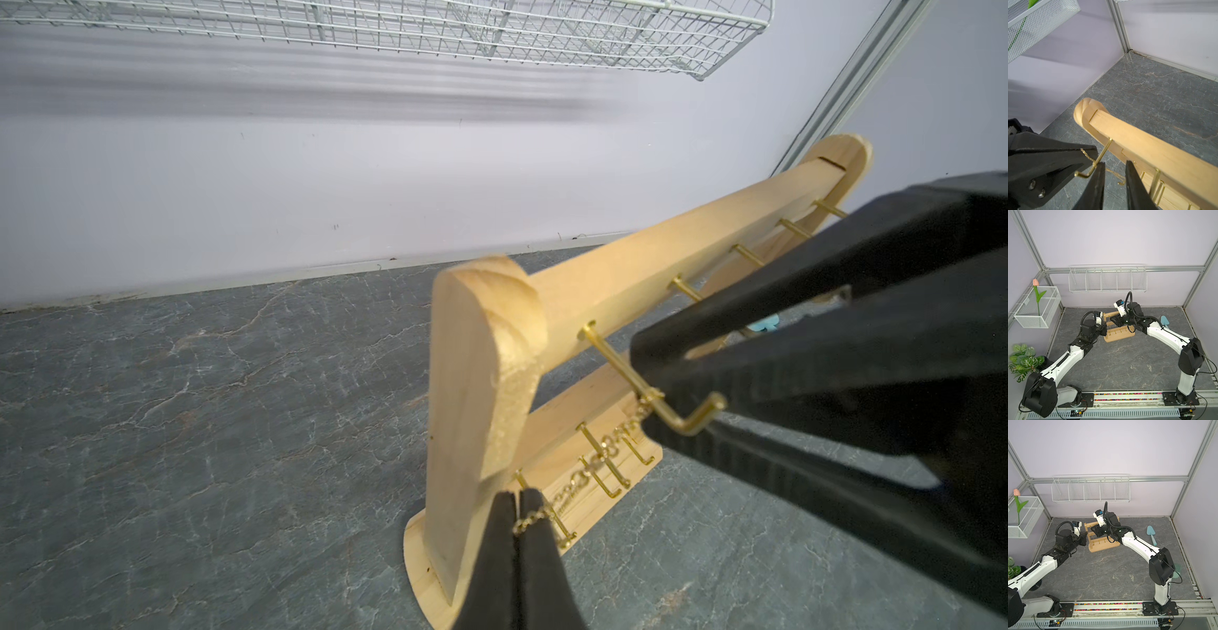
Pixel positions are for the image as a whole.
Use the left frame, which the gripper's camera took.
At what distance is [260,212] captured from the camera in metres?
0.408

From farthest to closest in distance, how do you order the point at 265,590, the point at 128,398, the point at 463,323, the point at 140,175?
the point at 140,175 → the point at 128,398 → the point at 265,590 → the point at 463,323

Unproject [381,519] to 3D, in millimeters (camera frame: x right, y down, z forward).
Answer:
(-103, 158, 287)

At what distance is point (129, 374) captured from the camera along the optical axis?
329mm

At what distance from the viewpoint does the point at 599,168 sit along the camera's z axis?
1.751 ft

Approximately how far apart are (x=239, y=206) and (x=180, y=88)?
4.38 inches

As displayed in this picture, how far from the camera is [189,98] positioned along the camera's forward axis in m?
0.325

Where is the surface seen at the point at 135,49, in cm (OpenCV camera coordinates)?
(-31.1, -20.4, 29.4)

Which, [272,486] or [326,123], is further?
[326,123]

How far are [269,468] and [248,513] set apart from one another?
0.108 ft

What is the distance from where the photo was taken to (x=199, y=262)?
16.54 inches

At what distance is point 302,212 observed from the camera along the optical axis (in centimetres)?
42.6

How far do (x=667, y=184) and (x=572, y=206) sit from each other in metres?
0.180

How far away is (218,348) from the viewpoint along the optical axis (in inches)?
14.20

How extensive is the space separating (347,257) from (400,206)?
10.0 centimetres

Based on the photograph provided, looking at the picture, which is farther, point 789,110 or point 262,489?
point 789,110

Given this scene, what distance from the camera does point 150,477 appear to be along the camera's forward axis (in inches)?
11.08
